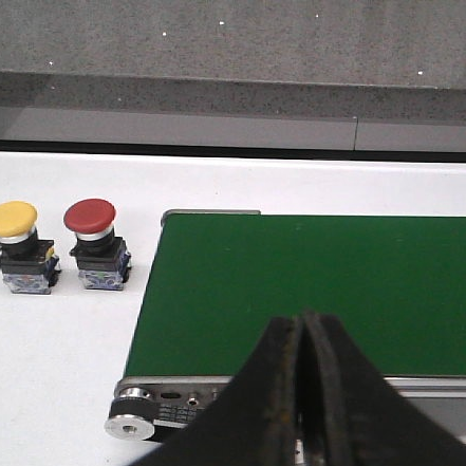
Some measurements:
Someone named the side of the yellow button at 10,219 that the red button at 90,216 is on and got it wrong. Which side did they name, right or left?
left
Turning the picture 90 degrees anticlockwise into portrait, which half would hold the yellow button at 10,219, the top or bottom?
bottom
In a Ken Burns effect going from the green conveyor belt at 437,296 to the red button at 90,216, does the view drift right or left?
left
